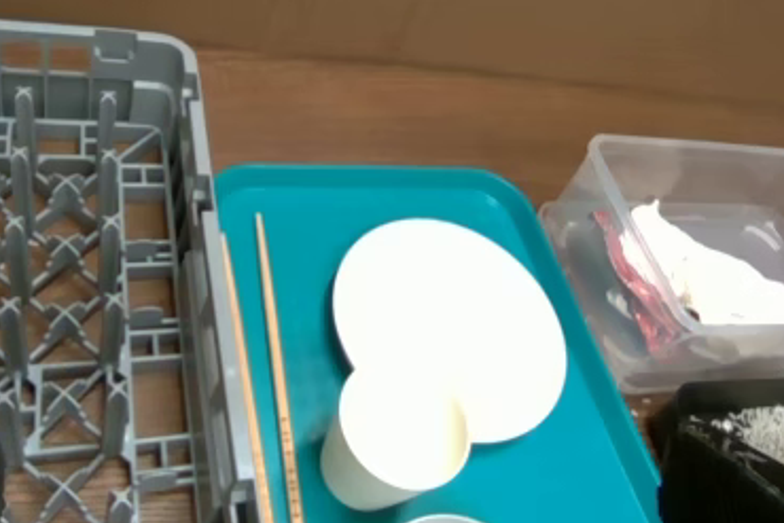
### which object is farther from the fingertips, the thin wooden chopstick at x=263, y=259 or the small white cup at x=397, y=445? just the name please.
thin wooden chopstick

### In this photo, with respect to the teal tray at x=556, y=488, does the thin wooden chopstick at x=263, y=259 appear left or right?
left

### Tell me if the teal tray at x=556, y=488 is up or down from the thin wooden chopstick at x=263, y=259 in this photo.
down

